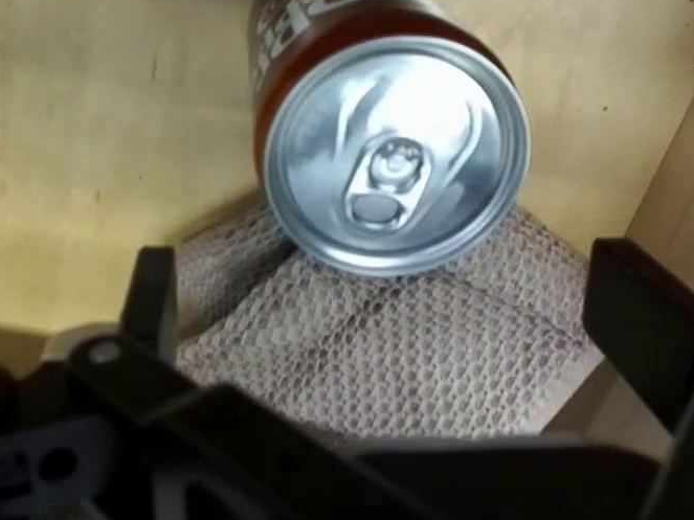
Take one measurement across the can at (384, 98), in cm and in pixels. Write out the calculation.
True size ≈ 5.0 cm
Endpoints: (279, 219), (451, 22)
Size in pixels = √((451 - 279)² + (219 - 22)²) = 262 px
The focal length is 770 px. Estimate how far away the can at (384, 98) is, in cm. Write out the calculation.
Depth = focal length × true size / size in pixels = 770 × 5.0 / 262 = 14.7 cm
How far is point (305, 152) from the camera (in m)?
0.149
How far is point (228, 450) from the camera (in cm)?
8.8
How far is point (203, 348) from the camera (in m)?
0.264
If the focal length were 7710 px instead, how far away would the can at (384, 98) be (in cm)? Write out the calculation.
Depth = focal length × true size / size in pixels = 7710 × 5.0 / 262 = 147.1 cm
